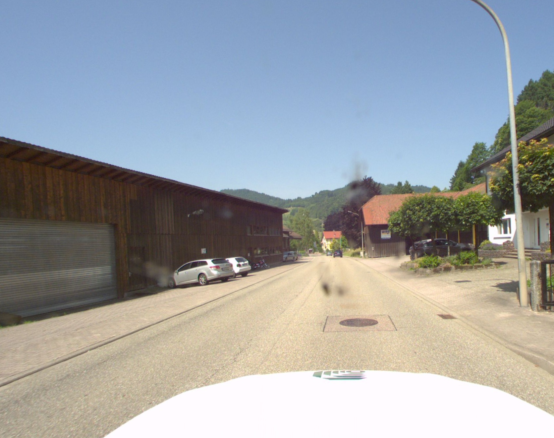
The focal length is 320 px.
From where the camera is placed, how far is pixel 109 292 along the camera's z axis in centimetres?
1990

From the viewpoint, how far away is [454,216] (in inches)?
560

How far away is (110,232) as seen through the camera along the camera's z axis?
20356 millimetres

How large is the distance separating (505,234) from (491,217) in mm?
8666

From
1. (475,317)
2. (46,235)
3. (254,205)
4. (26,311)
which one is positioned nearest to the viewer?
(475,317)

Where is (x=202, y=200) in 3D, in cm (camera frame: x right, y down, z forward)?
(-580, -141, 2812)

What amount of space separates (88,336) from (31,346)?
2.80 ft

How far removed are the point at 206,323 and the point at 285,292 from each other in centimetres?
494

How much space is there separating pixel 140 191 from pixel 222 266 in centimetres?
753

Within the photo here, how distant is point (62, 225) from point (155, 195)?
20.5 ft

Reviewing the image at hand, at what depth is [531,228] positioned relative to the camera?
54.2 ft

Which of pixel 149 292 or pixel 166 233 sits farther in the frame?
pixel 166 233

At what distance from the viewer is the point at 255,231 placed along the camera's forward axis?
3724 cm

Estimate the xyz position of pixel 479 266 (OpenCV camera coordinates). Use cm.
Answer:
(972, 220, 1382)

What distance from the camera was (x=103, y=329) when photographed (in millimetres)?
7778

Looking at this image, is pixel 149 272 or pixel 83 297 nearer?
pixel 83 297

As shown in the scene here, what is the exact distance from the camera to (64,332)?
26.0 ft

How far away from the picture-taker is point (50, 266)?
17.3 metres

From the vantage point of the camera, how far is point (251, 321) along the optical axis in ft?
23.8

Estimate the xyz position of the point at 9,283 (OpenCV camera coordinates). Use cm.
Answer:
(-1096, 278, 1560)

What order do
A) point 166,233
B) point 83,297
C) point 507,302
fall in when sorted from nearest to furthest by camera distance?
1. point 507,302
2. point 83,297
3. point 166,233

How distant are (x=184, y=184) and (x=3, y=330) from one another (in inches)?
579

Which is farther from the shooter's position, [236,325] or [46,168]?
[46,168]
